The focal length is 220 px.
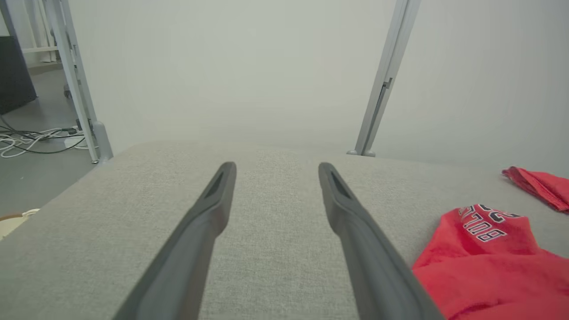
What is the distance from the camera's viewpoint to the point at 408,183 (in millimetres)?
398

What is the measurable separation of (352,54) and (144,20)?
2.094 ft

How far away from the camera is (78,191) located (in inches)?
12.41

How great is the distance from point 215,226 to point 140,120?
35.54 inches

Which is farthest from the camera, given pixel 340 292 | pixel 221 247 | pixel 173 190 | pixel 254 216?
pixel 173 190

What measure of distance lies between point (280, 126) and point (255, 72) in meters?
0.198

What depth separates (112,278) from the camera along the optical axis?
0.208 metres

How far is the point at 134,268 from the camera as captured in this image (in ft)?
0.719

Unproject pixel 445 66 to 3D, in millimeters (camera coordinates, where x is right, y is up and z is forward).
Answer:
(502, 270, 669)

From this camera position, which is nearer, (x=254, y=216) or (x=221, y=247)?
(x=221, y=247)

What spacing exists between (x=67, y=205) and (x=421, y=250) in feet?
1.534

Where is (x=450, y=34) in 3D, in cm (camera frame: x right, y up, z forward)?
(48.7, 34.9, 62.6)

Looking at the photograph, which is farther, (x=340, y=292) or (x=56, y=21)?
(x=56, y=21)

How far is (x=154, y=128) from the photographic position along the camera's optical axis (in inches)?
32.26

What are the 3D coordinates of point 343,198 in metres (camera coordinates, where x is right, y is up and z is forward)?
(0.022, -0.017, 0.081)

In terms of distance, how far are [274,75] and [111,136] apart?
2.280 ft

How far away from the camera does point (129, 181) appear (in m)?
0.344

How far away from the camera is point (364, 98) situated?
0.721 m

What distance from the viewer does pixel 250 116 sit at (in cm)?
77.3

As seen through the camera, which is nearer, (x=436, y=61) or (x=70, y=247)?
(x=70, y=247)

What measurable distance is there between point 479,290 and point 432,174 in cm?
30.3

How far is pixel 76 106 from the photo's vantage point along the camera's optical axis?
849mm

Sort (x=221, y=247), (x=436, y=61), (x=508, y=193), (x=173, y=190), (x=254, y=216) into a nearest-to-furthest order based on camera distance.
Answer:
(x=221, y=247) < (x=254, y=216) < (x=173, y=190) < (x=508, y=193) < (x=436, y=61)
